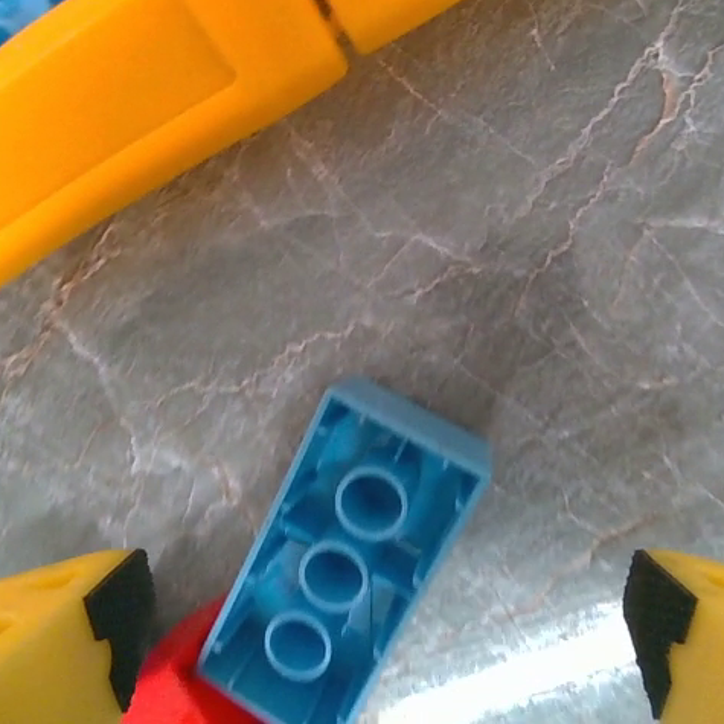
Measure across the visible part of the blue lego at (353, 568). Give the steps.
Real size ~ 3.0 cm
Opposite edges: (265, 525), (416, 600)
Apparent size = sqrt((416 - 265)**2 + (600 - 525)**2) = 169 px
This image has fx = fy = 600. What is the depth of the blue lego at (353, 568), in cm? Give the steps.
Distance from the camera = focal length * real size / apparent size = 600 * 3.0 / 169 = 10.7 cm
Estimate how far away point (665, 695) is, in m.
0.082
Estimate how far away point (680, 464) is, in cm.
11.6
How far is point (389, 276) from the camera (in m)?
0.123
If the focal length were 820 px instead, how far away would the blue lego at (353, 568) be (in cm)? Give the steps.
Distance from the camera = focal length * real size / apparent size = 820 * 3.0 / 169 = 14.6 cm
